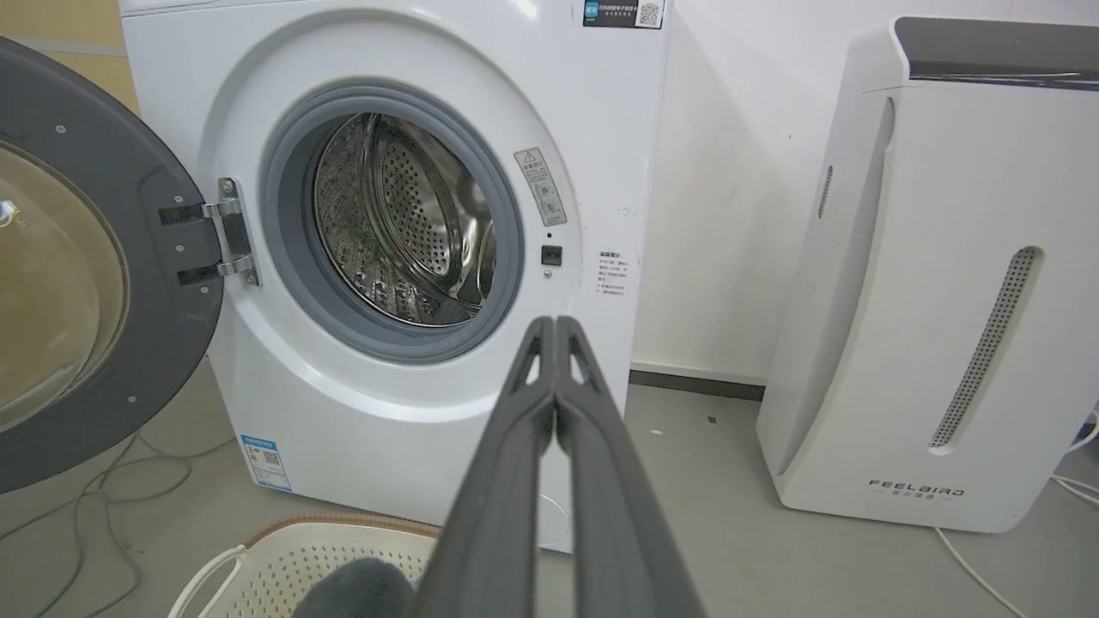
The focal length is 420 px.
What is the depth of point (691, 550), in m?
0.66
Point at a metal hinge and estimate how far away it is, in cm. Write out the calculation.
Pixel: (223, 211)
Edges: (217, 183), (237, 273)
Span in the image = sqrt((237 - 217)^2 + (273 - 183)^2) = 92 px
Physical span: about 11.3 cm
Distance = focal length * physical span / span in the image = 420 * 11.3 / 92 = 51.6 cm
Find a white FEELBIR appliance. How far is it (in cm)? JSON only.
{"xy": [932, 383], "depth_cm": 56.8}
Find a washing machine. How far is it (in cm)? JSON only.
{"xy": [433, 224], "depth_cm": 87.9}
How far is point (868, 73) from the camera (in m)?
0.53
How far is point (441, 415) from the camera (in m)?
0.57
